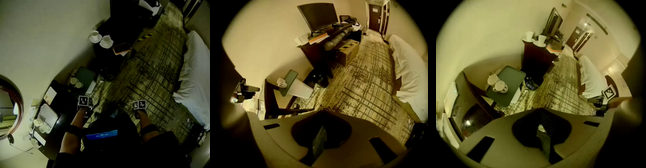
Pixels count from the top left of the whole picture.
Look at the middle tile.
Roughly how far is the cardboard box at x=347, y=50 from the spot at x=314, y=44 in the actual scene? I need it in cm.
About 63.8 centimeters
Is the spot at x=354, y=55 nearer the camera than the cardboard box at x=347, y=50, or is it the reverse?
The cardboard box at x=347, y=50
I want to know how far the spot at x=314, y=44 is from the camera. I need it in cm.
About 37.5 centimeters
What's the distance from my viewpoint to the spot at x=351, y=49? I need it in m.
About 0.701 meters
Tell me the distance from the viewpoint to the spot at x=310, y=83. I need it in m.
About 1.137 meters
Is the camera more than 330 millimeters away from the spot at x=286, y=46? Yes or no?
Yes
